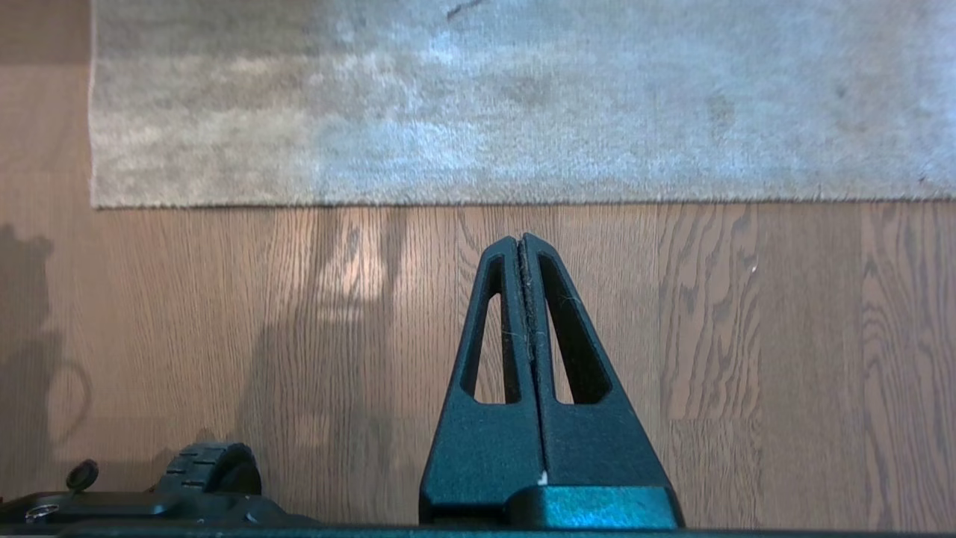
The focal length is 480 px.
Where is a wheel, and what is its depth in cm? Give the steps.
Pixel: (213, 468)
Edges: (167, 467), (256, 469)
Span in pixels = sqrt((256 - 167)^2 + (469 - 467)^2) = 89 px
True span: about 10.0 cm
Distance = focal length * true span / span in pixels = 480 * 10.0 / 89 = 53.9 cm
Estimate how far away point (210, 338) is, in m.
0.620
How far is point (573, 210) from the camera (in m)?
0.602
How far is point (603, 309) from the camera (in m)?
0.596
